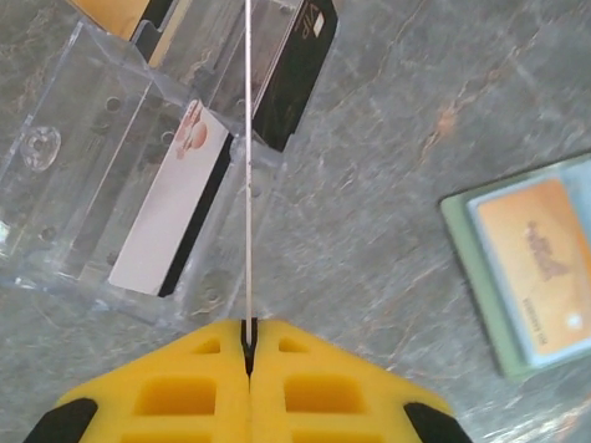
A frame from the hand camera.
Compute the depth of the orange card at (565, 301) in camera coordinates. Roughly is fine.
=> 27 cm or so.
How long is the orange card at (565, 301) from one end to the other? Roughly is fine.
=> Estimated 9 cm.
